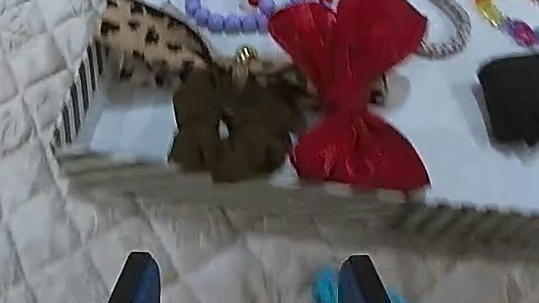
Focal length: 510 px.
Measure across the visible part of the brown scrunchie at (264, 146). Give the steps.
Actual span ~ 4.9 cm
Edges: (175, 116), (290, 140)
Span in the image = sqrt((290 - 175)**2 + (140 - 116)**2) = 117 px
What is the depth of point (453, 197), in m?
0.230
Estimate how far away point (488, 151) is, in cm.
24.4
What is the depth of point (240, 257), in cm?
21.4
